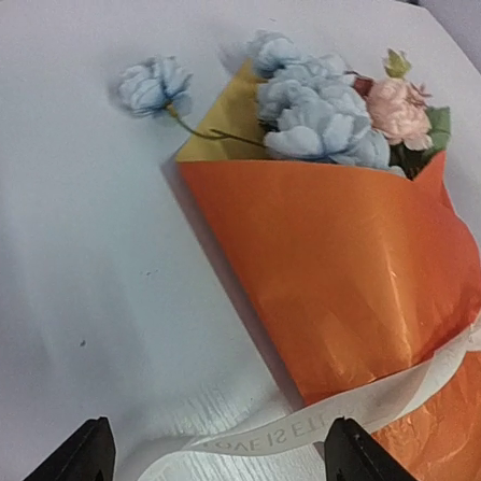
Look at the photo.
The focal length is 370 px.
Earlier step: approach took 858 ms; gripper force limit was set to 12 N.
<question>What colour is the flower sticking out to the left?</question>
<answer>Light blue</answer>
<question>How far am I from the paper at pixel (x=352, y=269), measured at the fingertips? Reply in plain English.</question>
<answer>About 14.5 centimetres from the paper at pixel (x=352, y=269).</answer>
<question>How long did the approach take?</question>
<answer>858 ms</answer>
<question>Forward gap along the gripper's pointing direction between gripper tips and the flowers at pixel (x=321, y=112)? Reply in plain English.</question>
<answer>Still 16.3 centimetres.</answer>
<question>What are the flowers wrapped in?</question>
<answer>Shiny orange wrapping</answer>
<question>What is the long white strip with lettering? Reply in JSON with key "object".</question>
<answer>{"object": "ribbon"}</answer>
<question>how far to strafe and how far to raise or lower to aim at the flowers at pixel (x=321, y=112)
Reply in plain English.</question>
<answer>It needs 5.8 centimetres right and 7.4 centimetres up.</answer>
